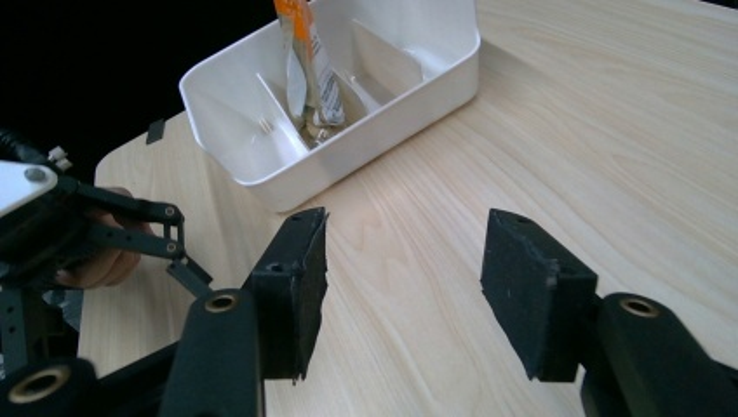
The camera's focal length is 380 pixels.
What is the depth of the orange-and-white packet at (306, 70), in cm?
30.9
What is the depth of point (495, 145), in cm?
29.9
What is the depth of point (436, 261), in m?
0.25
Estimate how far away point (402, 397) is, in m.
0.21
